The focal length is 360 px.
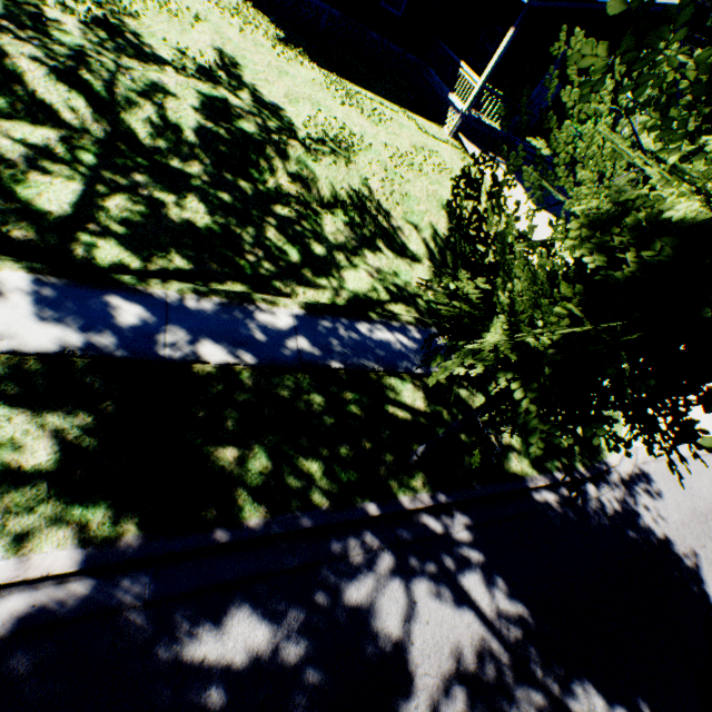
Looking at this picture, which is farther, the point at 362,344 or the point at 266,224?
the point at 266,224

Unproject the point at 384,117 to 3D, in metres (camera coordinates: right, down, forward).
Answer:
(0.92, -7.75, 11.56)

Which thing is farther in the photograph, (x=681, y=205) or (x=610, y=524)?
(x=610, y=524)

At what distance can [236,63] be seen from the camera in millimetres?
9008

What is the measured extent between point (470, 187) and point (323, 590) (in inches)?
160

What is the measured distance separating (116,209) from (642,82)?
20.9 feet

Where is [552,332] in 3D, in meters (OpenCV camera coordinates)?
(1.28, -0.16, 2.33)

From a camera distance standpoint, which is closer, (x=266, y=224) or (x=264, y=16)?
(x=266, y=224)

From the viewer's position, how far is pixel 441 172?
10.9 m

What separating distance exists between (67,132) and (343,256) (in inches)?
195

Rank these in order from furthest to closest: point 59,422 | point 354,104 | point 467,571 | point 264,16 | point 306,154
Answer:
point 264,16 → point 354,104 → point 306,154 → point 467,571 → point 59,422

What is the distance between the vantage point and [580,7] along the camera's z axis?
1177 cm

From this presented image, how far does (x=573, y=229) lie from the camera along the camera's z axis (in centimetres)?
206

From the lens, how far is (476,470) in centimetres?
549

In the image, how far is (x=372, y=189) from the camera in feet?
28.9

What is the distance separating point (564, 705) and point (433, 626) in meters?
1.84

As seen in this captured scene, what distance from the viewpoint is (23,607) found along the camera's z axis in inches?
109

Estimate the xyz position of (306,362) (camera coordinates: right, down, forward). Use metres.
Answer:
(-0.73, 0.09, 5.27)

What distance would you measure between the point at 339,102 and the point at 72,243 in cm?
893

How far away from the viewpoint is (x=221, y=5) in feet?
36.2

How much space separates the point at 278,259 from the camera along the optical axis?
649 centimetres

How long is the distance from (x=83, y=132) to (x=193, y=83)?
292 cm

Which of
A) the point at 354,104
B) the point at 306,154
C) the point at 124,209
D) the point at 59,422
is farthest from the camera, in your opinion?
the point at 354,104
